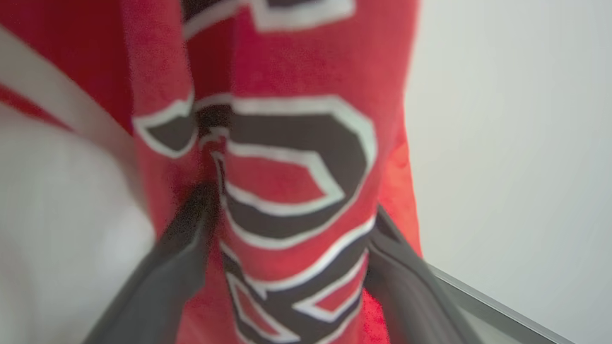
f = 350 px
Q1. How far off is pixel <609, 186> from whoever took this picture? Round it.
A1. About 0.52 m from the camera.

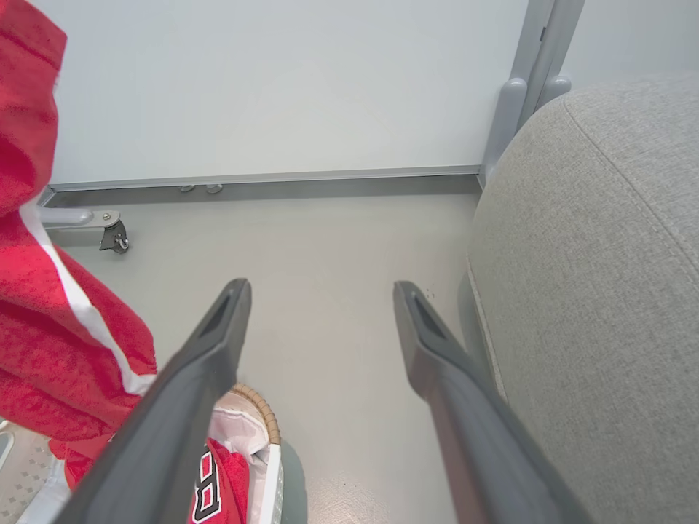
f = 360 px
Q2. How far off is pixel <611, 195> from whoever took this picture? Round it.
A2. About 0.28 m from the camera.

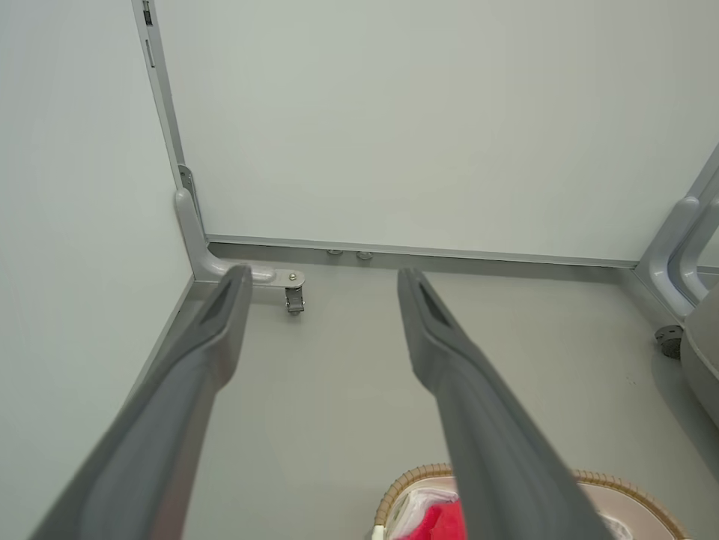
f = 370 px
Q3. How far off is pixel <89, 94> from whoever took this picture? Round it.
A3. About 0.38 m from the camera.

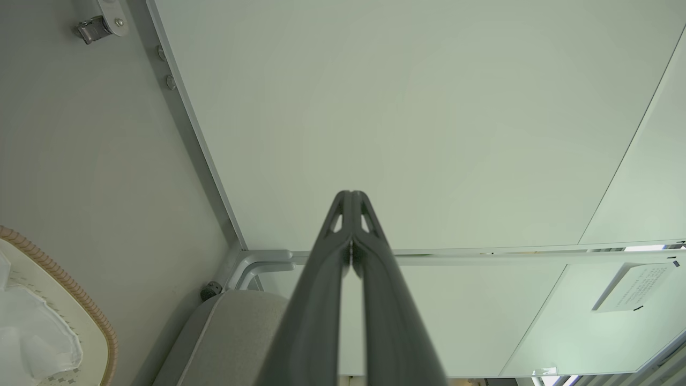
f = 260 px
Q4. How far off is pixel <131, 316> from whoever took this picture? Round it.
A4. About 0.55 m from the camera.

